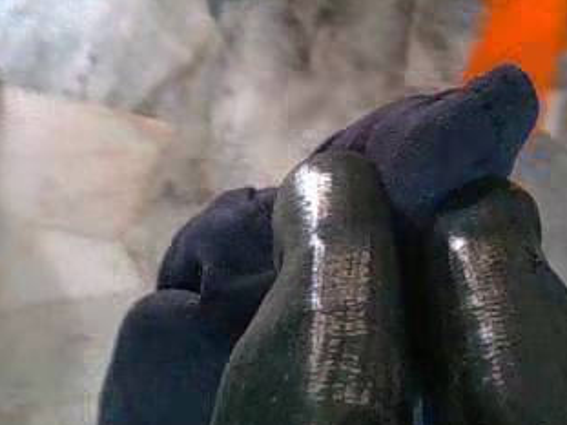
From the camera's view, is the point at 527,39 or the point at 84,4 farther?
the point at 84,4

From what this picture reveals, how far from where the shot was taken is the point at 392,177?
0.082m

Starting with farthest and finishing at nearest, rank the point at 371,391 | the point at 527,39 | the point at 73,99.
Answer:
the point at 73,99 → the point at 527,39 → the point at 371,391

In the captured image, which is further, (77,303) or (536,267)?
(77,303)

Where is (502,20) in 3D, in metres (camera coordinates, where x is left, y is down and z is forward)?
(-0.245, -0.215, 0.801)

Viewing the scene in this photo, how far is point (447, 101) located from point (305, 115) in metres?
0.935

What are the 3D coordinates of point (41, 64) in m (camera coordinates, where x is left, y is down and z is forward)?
(0.333, -0.205, 1.042)

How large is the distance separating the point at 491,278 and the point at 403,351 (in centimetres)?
1.1

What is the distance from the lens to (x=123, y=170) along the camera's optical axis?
3.104 feet

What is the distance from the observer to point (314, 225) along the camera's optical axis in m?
0.074

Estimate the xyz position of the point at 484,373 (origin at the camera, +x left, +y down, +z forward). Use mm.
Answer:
(-17, 13, 62)

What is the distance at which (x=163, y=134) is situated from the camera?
0.982 meters

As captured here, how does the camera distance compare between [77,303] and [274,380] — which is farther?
[77,303]

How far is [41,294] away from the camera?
852 millimetres

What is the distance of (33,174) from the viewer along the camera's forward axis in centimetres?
93.6

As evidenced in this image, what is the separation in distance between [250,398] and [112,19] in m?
1.116

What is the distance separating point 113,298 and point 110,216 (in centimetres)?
10.8

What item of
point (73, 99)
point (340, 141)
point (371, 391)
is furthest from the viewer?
point (73, 99)

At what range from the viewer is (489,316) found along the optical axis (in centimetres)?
6.5

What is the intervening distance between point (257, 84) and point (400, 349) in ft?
3.275

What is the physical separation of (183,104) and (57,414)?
428mm

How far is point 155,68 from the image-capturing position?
1.053 meters

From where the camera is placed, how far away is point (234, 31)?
1105mm
